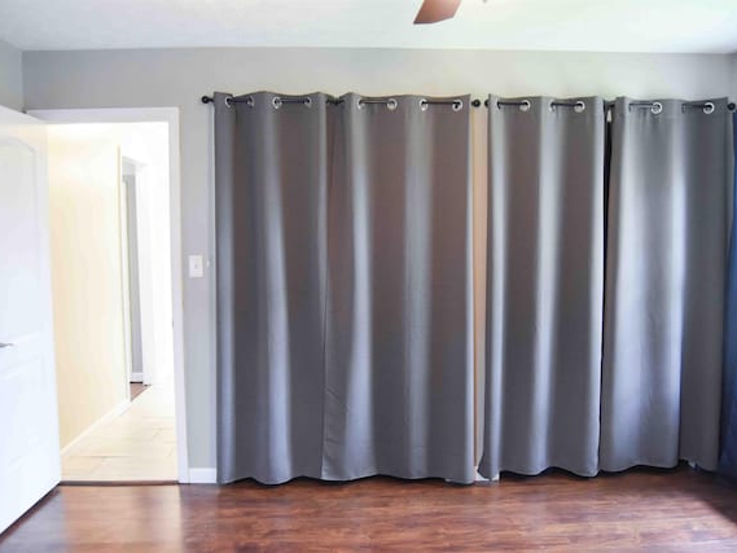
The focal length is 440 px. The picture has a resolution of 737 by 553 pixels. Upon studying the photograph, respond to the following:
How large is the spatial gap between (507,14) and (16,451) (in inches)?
127

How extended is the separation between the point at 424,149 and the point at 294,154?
0.70 m

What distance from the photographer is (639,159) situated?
2.47m

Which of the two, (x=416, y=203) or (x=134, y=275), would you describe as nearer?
(x=416, y=203)

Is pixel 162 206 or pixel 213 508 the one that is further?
pixel 162 206

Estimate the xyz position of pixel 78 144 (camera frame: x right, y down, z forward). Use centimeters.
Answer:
(-202, -92, 303)

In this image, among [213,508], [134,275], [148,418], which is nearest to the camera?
[213,508]

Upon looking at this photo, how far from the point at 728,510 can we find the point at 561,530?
930 mm

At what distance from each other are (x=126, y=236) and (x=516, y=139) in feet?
11.3

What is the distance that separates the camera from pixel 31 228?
227cm

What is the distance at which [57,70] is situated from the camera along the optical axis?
243cm

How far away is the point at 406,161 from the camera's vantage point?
7.84 feet

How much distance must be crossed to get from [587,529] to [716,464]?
101cm

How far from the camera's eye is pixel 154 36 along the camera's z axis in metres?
2.30

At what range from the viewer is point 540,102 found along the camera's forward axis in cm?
241

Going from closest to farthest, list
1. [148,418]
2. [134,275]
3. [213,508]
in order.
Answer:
[213,508]
[148,418]
[134,275]

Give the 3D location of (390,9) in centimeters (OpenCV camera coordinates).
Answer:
(10, -125, 207)

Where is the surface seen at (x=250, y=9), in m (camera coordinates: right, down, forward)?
(-0.55, -1.24, 2.05)

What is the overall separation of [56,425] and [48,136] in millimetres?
1728

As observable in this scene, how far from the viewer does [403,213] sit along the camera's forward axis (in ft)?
7.90

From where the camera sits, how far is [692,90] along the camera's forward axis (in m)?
2.61

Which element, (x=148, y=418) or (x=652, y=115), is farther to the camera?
(x=148, y=418)

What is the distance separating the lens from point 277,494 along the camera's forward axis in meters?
2.43
